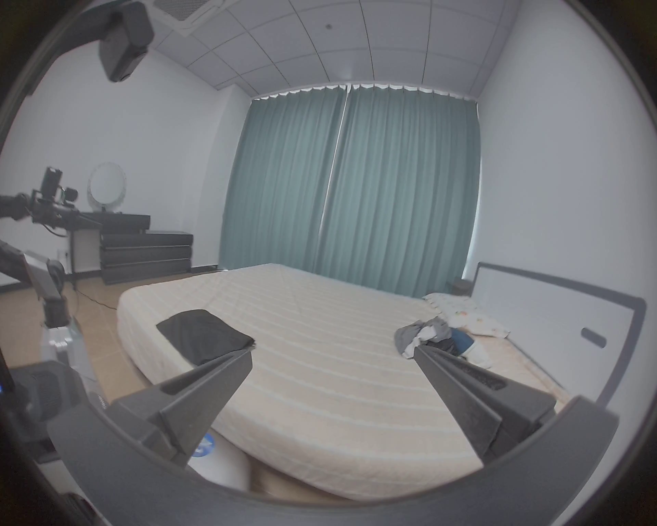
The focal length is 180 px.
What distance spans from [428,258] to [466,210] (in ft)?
2.243

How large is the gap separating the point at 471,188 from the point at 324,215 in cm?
170.1

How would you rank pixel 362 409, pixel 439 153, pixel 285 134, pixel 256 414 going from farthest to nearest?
pixel 285 134 > pixel 439 153 > pixel 362 409 > pixel 256 414

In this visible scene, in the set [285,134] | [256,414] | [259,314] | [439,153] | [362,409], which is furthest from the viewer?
[285,134]

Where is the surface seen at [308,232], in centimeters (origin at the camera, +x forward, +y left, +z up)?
(212.1, 23.9, 37.2)

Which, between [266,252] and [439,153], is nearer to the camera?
[439,153]

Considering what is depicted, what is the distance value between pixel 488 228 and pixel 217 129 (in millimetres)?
3473

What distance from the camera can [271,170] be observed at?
2181 millimetres

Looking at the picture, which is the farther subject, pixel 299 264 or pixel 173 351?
pixel 299 264

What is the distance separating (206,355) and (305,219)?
74.34 inches

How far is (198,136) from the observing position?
6.151 ft

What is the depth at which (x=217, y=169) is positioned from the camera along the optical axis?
2132 millimetres

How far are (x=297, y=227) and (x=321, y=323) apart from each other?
1586 mm

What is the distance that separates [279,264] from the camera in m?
1.884

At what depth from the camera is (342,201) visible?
6.455 feet

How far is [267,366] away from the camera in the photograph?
0.457m

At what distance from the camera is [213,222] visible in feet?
7.663

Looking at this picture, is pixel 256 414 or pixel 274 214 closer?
pixel 256 414

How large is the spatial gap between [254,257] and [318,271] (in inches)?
38.65

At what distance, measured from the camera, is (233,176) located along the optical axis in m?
2.373

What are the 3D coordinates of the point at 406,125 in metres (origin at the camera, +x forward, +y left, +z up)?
(1.651, -0.911, 1.605)

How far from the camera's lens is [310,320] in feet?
2.613

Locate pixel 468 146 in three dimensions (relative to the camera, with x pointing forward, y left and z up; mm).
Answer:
(1456, -1602, 1322)
